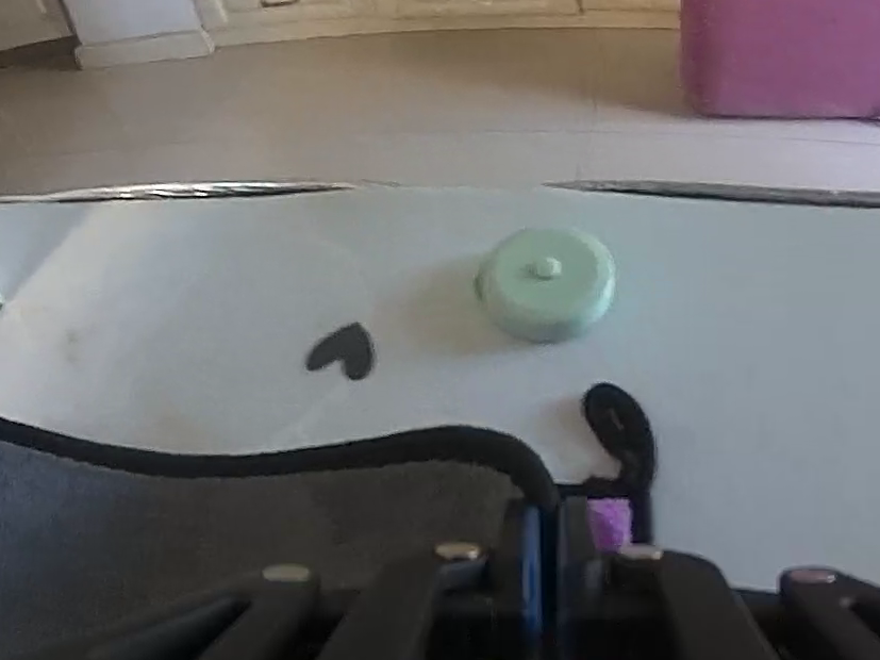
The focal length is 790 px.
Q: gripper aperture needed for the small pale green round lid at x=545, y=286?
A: Approx. 5 centimeters
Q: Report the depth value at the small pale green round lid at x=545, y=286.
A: Approx. 30 centimeters
